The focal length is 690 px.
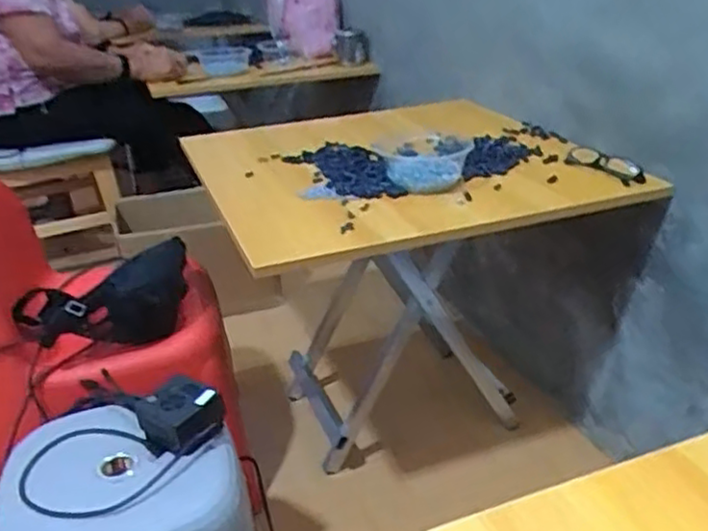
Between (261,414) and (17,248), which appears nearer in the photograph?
(17,248)

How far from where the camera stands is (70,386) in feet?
3.109

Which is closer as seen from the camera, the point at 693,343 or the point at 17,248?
the point at 693,343

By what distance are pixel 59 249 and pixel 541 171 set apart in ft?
5.354

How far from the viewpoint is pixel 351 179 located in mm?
1033

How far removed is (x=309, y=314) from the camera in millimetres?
1955

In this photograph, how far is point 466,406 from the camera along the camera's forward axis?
1281 millimetres

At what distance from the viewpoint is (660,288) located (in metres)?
1.046

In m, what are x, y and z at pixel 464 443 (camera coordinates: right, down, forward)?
(0.199, 0.323, 1.255)

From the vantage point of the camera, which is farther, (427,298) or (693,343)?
(427,298)

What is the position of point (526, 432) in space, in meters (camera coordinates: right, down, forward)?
(0.313, 0.303, 1.257)

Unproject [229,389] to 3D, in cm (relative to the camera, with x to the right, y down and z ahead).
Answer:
(-19.1, 18.9, 106.1)

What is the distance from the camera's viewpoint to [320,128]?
137.5 cm

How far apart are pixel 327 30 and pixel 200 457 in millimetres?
1636

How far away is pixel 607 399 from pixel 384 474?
15.88 inches

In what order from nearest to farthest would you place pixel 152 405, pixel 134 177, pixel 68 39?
pixel 152 405 → pixel 68 39 → pixel 134 177

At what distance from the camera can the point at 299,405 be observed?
1377mm

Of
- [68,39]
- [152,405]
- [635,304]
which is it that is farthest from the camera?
[68,39]

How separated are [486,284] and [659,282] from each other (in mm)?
287

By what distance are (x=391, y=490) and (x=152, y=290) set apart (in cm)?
51.5

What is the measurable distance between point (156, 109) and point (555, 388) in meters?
1.336

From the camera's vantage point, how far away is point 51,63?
1709 mm

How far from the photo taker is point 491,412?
4.203 ft
